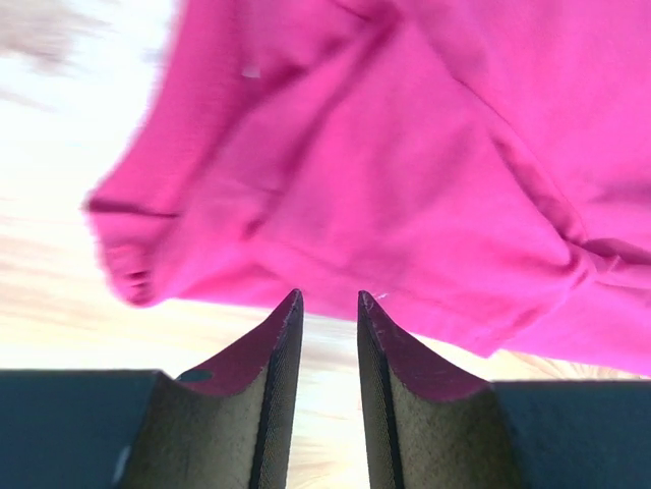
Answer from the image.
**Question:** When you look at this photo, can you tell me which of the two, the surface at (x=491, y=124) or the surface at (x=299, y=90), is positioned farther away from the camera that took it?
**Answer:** The surface at (x=491, y=124).

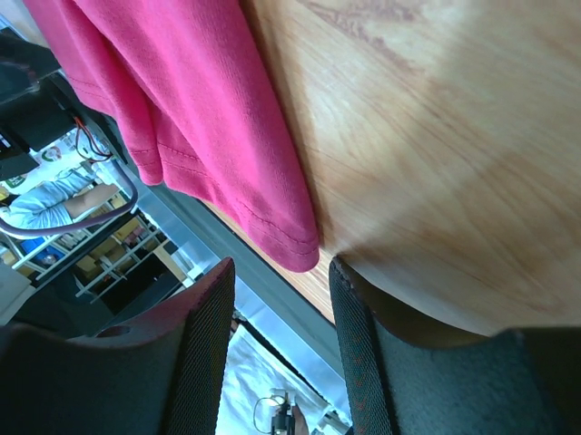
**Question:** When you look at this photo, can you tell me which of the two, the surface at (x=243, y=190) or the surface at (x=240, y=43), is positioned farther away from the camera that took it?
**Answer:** The surface at (x=243, y=190).

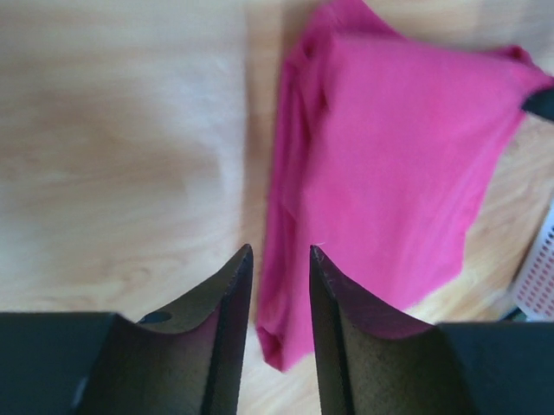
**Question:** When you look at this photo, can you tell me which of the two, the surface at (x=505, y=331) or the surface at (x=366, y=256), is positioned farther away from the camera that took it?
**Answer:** The surface at (x=366, y=256).

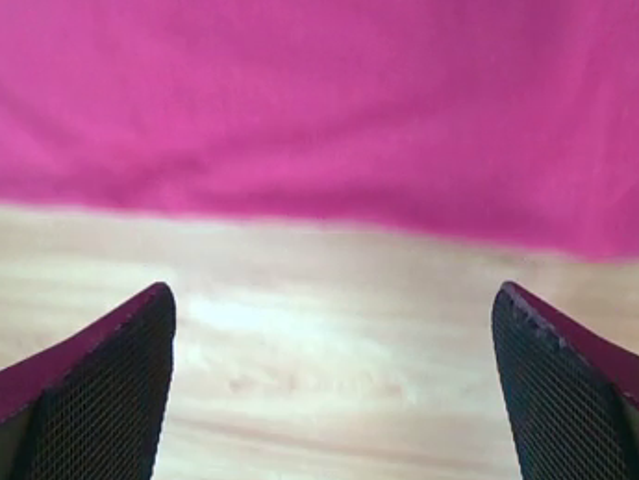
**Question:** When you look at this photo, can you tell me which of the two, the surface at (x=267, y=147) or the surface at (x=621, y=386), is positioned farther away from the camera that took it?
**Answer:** The surface at (x=267, y=147).

